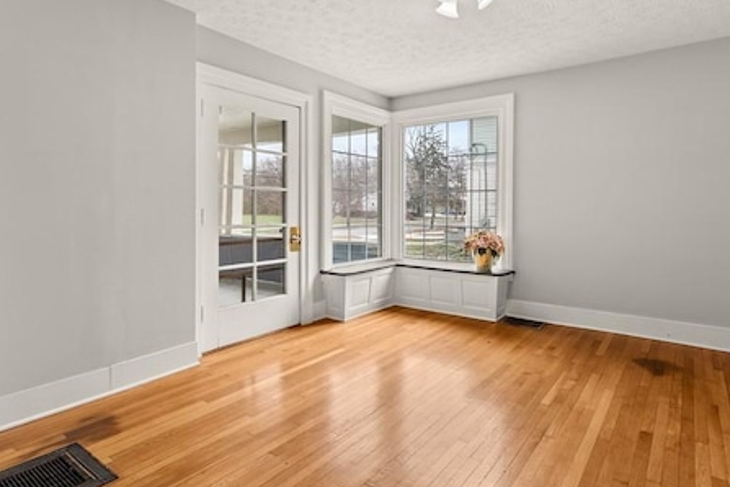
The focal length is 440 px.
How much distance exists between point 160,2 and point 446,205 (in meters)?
3.34

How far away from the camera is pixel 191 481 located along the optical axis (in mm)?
2168

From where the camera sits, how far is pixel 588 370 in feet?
10.3

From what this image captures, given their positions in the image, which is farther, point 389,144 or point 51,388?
point 389,144

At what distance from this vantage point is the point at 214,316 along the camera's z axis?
12.8 feet

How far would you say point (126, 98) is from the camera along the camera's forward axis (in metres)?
3.07

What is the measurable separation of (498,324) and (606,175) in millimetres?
1812

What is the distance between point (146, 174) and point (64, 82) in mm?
687

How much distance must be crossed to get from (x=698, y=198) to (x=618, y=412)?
2.15 m

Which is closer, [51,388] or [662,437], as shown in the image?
[662,437]

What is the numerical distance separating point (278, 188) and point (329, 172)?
0.63 metres

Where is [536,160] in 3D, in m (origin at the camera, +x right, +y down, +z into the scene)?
(1.82, -0.87, 4.38)

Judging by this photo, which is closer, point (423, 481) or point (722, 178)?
point (423, 481)

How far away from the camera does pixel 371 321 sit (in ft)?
15.4

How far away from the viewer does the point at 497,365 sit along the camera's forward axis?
3340mm

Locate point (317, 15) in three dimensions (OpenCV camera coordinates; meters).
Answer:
(-0.34, -1.71, 3.23)

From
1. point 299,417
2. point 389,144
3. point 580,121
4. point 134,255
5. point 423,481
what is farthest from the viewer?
point 389,144

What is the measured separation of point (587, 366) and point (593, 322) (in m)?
1.06

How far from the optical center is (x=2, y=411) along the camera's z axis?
275 centimetres

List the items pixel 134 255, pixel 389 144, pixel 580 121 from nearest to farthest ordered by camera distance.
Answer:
pixel 134 255 → pixel 580 121 → pixel 389 144

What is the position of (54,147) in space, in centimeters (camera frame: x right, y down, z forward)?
(-177, -57, 281)

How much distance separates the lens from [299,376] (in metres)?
3.28

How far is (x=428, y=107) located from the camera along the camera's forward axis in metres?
5.14
